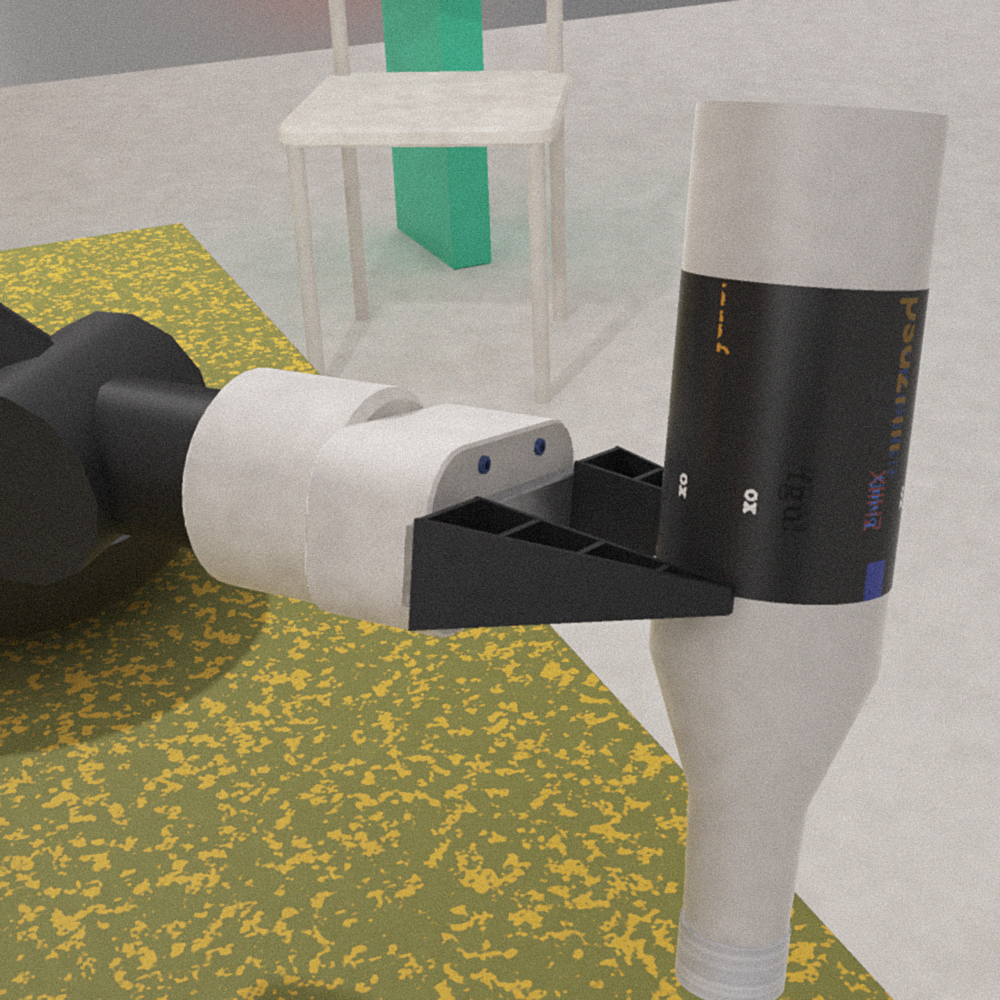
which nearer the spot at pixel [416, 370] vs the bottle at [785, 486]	bottle at [785, 486]
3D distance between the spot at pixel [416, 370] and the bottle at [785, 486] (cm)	232.1
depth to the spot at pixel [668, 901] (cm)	52.8
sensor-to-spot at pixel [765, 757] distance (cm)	37.5
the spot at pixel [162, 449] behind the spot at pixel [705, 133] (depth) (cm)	9.0
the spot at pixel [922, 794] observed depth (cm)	157.5
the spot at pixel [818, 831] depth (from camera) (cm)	152.9
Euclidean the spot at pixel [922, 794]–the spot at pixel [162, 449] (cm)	129.3
